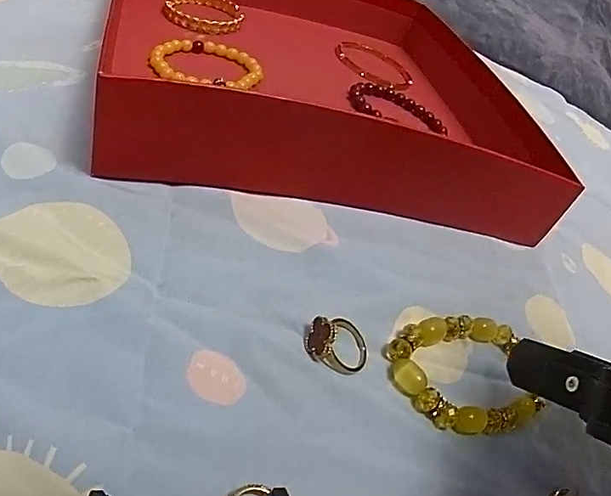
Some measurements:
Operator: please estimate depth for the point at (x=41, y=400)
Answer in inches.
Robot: I'd say 5.2 inches.
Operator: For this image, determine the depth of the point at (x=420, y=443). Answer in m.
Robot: It's roughly 0.171 meters from the lens.
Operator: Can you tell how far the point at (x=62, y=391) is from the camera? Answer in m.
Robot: The camera is 0.136 meters from the point at (x=62, y=391).
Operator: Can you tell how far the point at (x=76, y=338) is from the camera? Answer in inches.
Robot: That's 5.9 inches.
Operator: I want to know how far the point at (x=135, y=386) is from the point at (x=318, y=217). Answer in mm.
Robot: About 114 millimeters apart.
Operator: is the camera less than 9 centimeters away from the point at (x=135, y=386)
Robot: no
